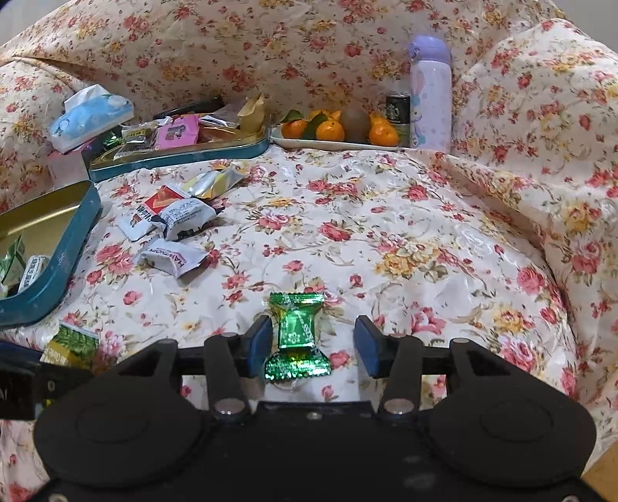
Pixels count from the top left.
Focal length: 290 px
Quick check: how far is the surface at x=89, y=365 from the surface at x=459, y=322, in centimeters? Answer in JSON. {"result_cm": 22.8}
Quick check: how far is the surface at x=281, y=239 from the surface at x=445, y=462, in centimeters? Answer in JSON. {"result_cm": 20.7}
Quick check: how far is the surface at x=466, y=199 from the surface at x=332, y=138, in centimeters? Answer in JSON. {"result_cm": 19.7}
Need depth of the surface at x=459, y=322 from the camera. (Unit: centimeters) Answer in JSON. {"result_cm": 16.7}
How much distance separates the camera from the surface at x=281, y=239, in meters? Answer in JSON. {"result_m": 0.233}
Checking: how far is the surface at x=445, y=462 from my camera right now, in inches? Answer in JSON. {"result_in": 1.5}
